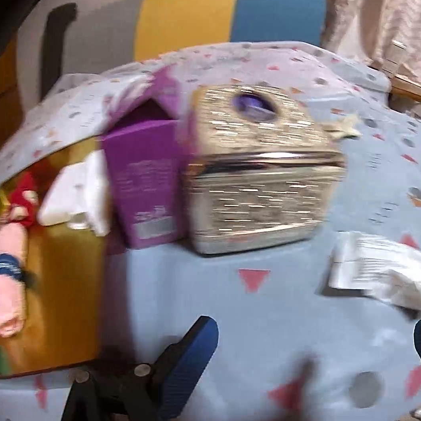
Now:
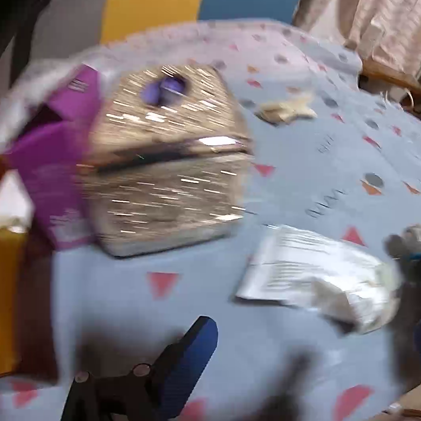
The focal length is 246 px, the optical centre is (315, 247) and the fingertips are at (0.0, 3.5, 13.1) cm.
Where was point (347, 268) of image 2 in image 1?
[414, 264]
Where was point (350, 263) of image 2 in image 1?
[415, 260]
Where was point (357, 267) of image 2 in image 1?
out of view
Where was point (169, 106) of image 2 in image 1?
[265, 121]
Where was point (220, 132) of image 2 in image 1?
[320, 147]
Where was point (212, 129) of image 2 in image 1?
[313, 143]
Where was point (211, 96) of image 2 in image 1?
[299, 115]
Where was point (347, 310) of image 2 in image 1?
[415, 298]
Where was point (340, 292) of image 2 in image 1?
[411, 282]
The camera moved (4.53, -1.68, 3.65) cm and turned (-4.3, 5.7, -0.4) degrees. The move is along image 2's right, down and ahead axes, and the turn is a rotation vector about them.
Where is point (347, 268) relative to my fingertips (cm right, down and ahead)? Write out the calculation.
Match in image 1: (414, 264)
Lens distortion: too large to triangulate
Depth ≈ 19.6 cm
Right of the camera = (x − centre x) × depth ÷ focal length = (347 − 315) × 19.6 ÷ 246 = 2.5 cm
Down from the camera = (y − centre y) × depth ÷ focal length = (268 − 247) × 19.6 ÷ 246 = 1.7 cm
Offset = (right, down, depth) − fingertips = (2.5, 1.7, 19.6) − (0.0, 3.5, 13.1) = (2.5, -1.8, 6.5) cm
If I closed now, would that point be between the fingertips? no
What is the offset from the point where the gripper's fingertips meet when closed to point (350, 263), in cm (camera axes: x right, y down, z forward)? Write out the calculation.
Match in image 1: (415, 260)
Lens distortion: too large to triangulate
Depth ≈ 20.3 cm
Right of the camera = (x − centre x) × depth ÷ focal length = (350 − 315) × 20.3 ÷ 246 = 2.9 cm
Down from the camera = (y − centre y) × depth ÷ focal length = (263 − 247) × 20.3 ÷ 246 = 1.3 cm
Offset = (right, down, depth) − fingertips = (2.9, 1.3, 20.3) − (0.0, 3.5, 13.1) = (2.9, -2.2, 7.2) cm
If I closed now, would that point be between the fingertips? no
